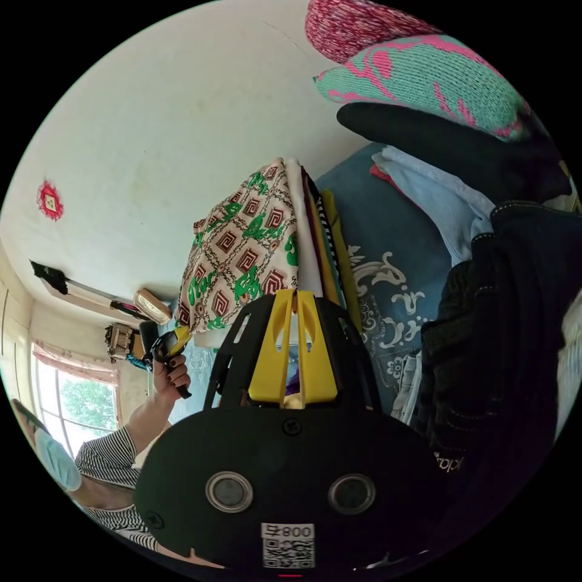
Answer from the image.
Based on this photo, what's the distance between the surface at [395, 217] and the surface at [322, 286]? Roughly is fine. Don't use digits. Thirty centimetres
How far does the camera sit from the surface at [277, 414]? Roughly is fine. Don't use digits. Five centimetres
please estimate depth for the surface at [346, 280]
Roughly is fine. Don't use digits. Thirty-eight centimetres
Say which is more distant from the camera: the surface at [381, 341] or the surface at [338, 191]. The surface at [338, 191]
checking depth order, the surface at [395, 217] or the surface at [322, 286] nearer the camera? The surface at [322, 286]
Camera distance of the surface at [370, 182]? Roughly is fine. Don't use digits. Forty-three centimetres
